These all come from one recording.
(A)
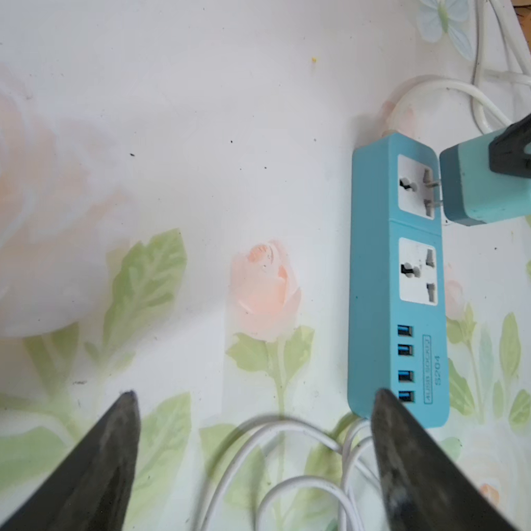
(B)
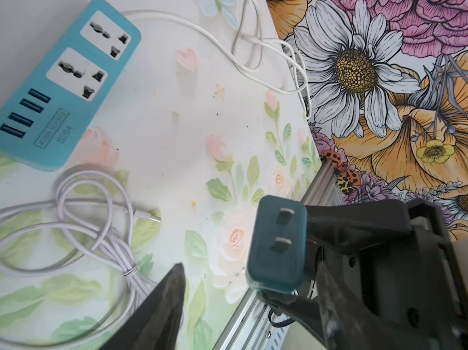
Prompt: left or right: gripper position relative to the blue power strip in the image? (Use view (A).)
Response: left

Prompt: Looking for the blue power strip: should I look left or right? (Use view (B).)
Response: left

